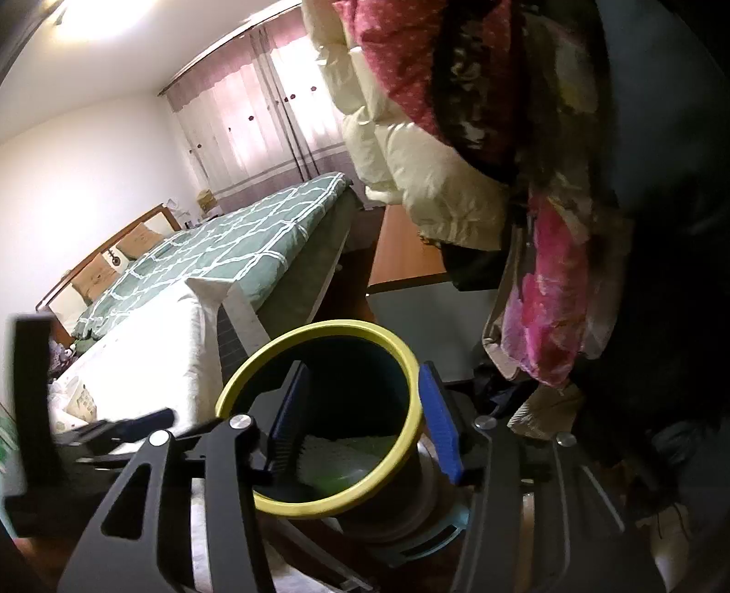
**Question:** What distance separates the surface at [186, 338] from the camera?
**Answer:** about 0.348 m

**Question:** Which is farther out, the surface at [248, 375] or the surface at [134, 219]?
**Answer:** the surface at [134, 219]

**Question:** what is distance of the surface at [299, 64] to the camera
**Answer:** about 2.140 m

